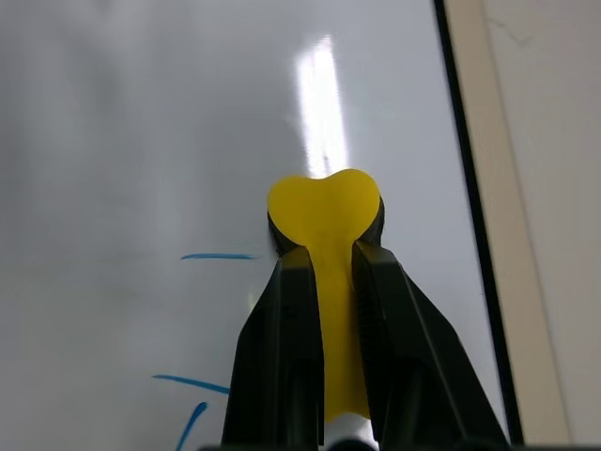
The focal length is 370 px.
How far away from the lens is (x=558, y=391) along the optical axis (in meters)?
0.107

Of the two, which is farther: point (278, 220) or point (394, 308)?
point (278, 220)

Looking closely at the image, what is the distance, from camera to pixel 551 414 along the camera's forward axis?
0.346 feet

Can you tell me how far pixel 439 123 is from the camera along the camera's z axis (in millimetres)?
124

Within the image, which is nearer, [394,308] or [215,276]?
[394,308]

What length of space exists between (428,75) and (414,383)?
4.13 inches

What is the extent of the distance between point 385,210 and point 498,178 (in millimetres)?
38

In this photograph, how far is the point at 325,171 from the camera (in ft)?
0.407

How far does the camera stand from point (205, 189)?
12.2 cm

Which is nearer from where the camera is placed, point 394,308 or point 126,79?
point 394,308

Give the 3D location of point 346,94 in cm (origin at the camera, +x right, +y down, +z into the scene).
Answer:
(1.8, -4.5, 12.8)

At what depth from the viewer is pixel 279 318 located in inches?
2.71

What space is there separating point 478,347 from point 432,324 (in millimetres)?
51

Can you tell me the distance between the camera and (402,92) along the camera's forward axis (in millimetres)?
126

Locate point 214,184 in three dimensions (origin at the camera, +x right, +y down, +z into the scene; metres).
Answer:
(-0.027, -0.013, 0.122)

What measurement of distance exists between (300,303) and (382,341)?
16 millimetres

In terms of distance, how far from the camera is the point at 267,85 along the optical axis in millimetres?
130

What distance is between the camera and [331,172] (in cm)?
12.4

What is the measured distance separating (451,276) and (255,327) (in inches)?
2.73

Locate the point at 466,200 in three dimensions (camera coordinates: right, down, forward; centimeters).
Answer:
(5.4, -0.8, 11.8)

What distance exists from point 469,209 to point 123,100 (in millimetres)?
123
